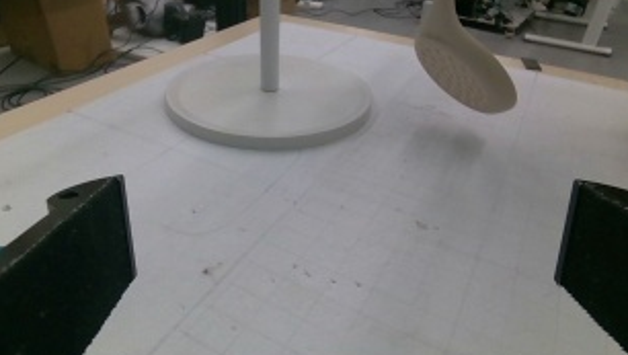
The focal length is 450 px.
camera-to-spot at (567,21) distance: 326.0 centimeters
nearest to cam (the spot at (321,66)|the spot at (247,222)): the spot at (247,222)
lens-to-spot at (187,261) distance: 26.7 centimeters
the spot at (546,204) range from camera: 34.8 centimeters
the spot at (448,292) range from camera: 26.3 centimeters
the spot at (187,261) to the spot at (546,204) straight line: 27.0 centimeters
